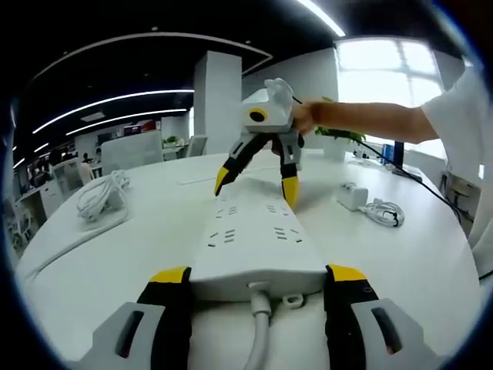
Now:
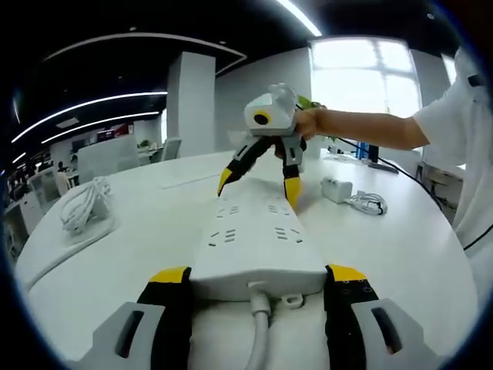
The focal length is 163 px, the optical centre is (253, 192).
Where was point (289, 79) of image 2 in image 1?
[315, 80]
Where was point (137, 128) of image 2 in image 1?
[164, 124]
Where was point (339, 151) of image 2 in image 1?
[364, 155]
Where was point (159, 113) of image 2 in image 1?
[186, 110]
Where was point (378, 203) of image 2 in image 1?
[394, 214]
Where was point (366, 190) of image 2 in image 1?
[384, 198]
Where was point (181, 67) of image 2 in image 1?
[207, 66]
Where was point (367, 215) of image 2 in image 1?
[382, 226]
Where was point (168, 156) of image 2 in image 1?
[193, 153]
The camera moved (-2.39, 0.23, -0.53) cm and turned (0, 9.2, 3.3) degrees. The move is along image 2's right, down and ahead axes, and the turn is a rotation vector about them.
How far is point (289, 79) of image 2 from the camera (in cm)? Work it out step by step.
In image 1: (315, 80)
Lens distortion: too large to triangulate
Depth by eye ≈ 213.3 cm
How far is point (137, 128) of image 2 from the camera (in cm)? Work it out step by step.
In image 1: (164, 124)
Lens distortion: too large to triangulate
Depth by eye ≈ 399.4 cm
